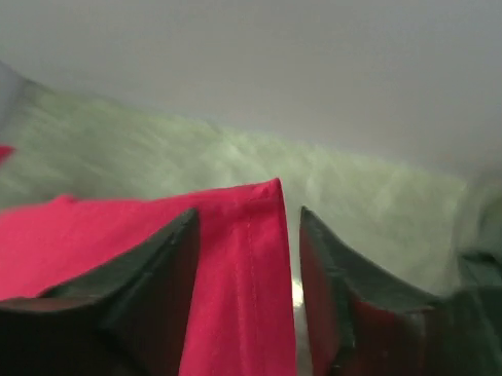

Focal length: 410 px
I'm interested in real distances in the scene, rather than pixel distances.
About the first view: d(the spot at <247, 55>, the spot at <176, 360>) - 27 cm
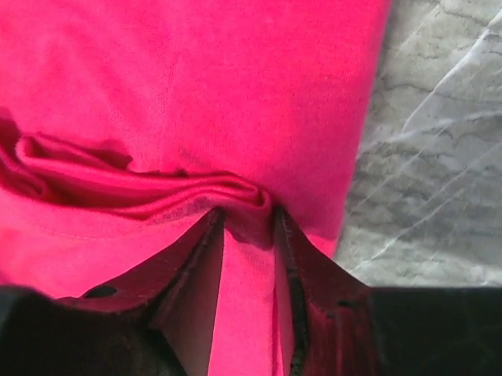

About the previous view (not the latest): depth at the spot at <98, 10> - 37 cm
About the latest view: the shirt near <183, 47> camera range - 12 cm
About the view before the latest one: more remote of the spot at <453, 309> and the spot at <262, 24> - The spot at <262, 24>
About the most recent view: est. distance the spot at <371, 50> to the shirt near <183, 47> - 6 cm
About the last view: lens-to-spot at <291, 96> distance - 12 cm
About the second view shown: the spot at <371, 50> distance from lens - 11 cm
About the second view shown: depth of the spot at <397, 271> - 16 cm
